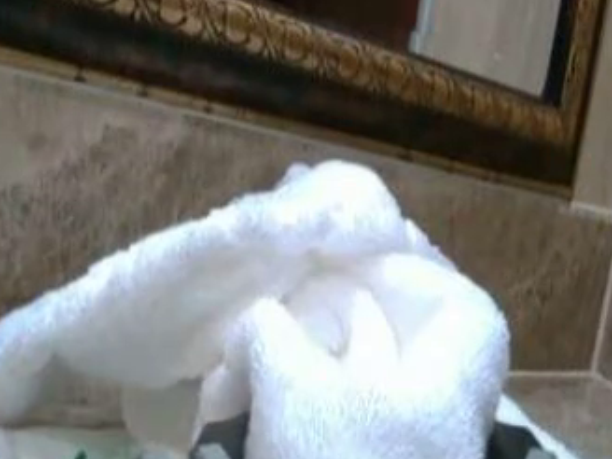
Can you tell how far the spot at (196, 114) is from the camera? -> The spot at (196, 114) sits 32 centimetres from the camera.
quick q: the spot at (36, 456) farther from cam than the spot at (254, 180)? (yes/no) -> no
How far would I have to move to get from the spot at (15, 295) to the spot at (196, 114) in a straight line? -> The estimated distance from the spot at (196, 114) to the spot at (15, 295) is 11 centimetres.
